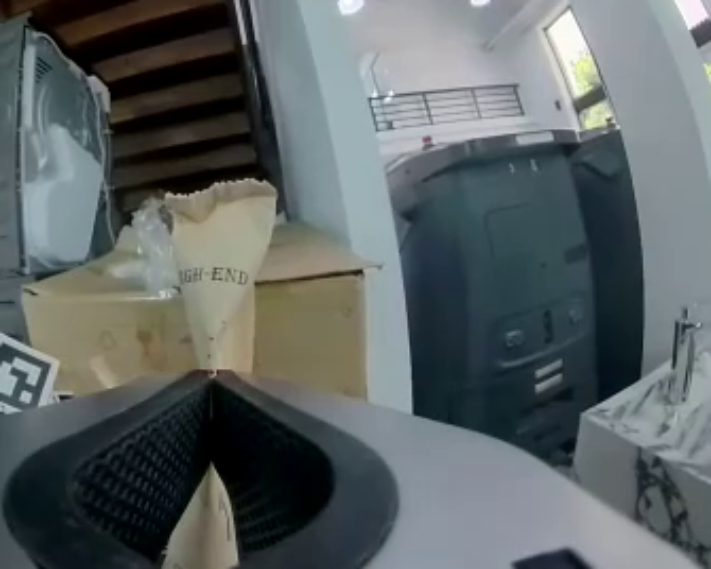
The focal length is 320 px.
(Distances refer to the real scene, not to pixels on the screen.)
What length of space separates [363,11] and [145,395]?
4562mm

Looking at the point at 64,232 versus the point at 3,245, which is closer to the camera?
the point at 3,245

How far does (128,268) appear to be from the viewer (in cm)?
42.8

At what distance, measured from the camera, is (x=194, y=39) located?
1.220 m

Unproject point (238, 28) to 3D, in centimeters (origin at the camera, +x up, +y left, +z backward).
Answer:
(127.5, 48.9, -121.1)

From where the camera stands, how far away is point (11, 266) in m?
0.500

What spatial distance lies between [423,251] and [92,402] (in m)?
0.869

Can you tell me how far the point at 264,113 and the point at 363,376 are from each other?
1815 millimetres

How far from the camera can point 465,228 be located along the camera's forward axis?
83.8 cm

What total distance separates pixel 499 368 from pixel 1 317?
4.243 ft

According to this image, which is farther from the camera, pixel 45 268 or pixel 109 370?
pixel 45 268

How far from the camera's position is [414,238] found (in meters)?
0.903

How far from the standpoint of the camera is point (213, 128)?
1710mm

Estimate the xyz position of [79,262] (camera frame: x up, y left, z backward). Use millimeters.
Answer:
(28, 800, -718)

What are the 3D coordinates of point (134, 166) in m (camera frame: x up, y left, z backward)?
(0.794, 1.497, -1.752)

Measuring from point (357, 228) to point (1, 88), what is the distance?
105.7cm

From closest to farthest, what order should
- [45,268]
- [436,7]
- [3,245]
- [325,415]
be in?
[325,415]
[3,245]
[45,268]
[436,7]

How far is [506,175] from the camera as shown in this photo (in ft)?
2.694

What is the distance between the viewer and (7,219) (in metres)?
0.478

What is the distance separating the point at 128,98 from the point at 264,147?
3.104 feet

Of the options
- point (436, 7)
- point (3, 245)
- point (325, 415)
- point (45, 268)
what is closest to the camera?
point (325, 415)

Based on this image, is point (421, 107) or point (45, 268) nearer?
point (45, 268)

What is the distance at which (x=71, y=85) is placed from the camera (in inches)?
25.46
